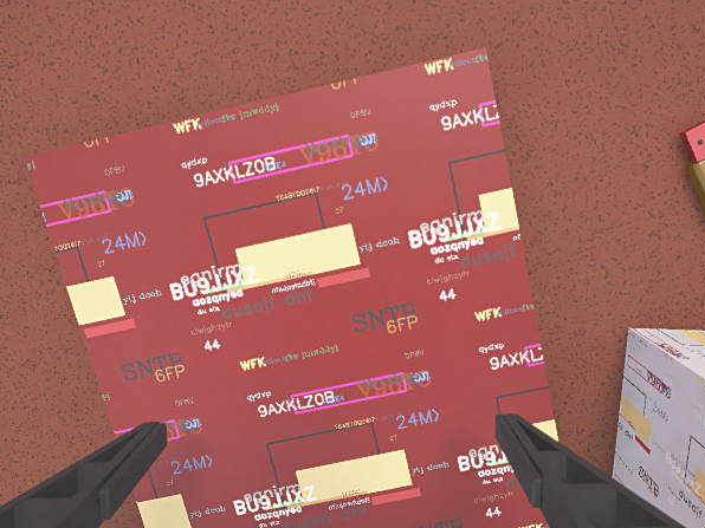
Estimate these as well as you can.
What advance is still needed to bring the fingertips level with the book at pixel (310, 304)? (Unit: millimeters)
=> about 44 mm
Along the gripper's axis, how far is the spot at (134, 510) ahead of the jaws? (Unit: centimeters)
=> about 6 cm
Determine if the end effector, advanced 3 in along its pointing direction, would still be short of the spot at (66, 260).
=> no
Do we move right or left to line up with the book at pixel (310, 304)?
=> left
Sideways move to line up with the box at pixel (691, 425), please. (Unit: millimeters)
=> right 111 mm
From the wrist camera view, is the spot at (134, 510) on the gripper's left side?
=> yes
